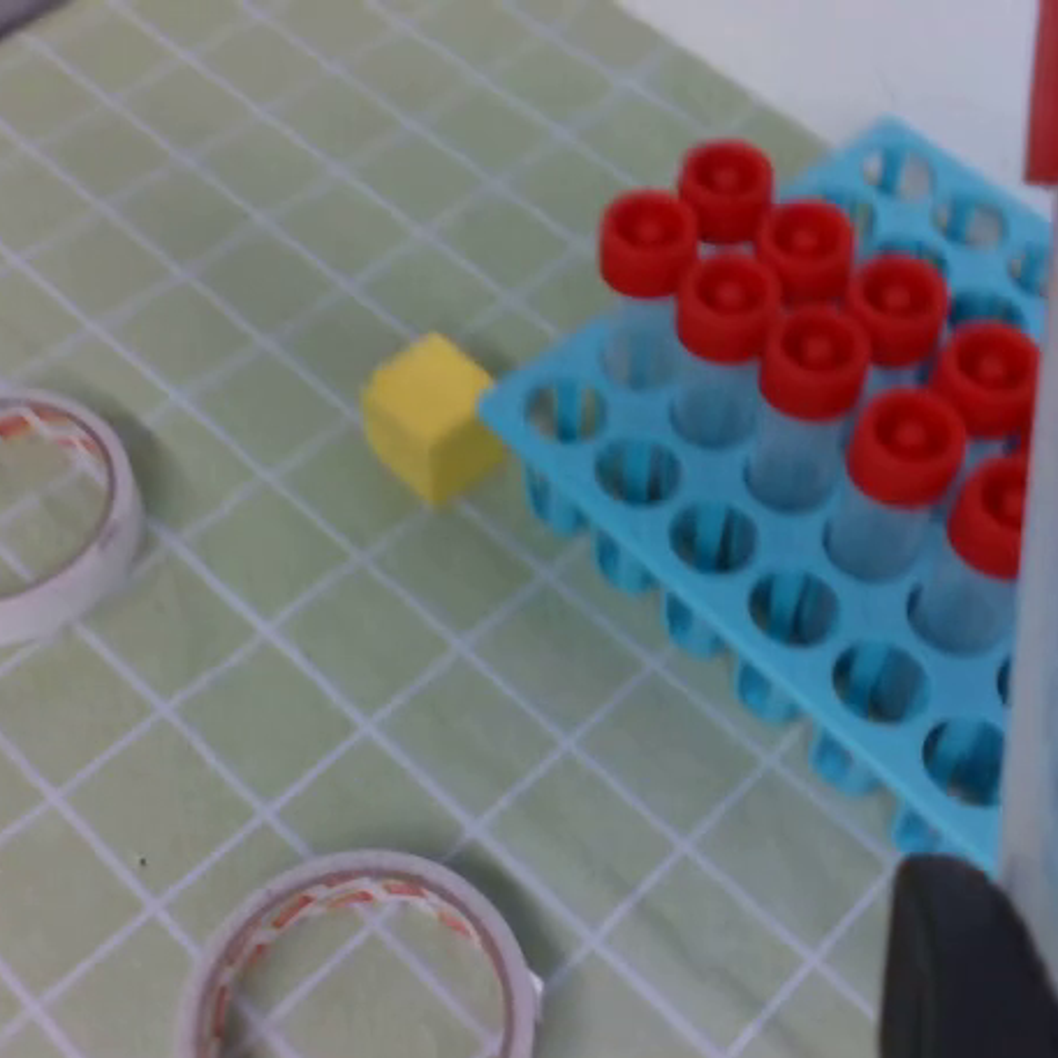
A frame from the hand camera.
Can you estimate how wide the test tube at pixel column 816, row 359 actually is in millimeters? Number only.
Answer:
22
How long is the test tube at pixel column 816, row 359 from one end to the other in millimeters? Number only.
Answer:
58
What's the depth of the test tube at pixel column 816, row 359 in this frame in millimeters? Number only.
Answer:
380
